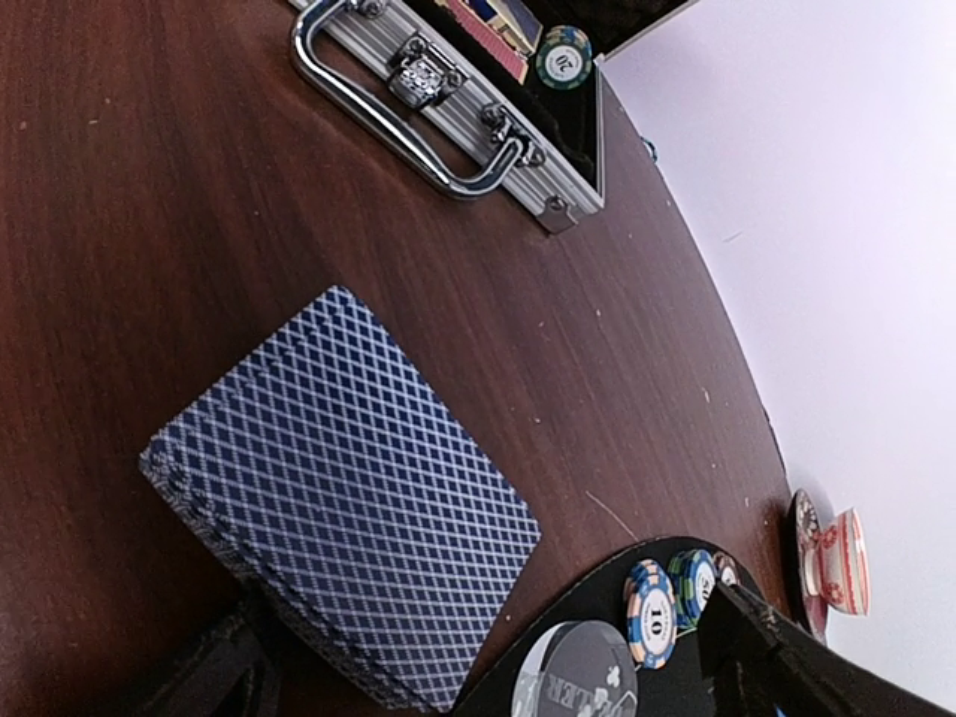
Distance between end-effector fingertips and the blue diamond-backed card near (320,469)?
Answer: about 2 in
